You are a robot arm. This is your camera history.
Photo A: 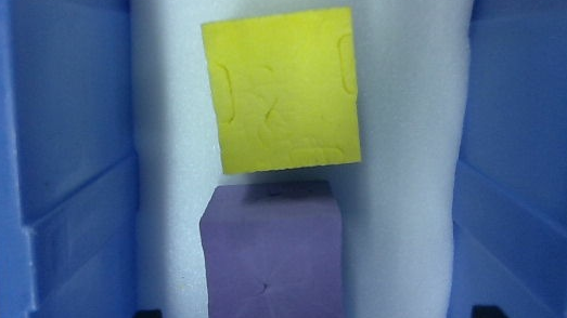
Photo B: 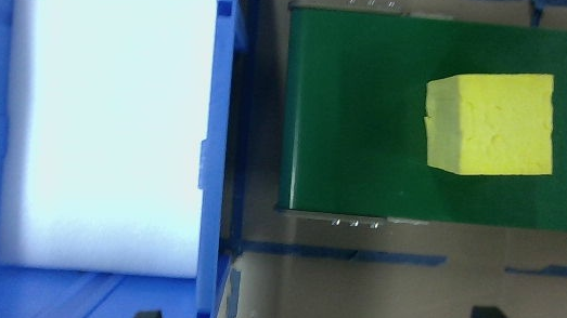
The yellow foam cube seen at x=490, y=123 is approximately 8 cm in width.
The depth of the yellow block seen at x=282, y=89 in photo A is 20 cm.
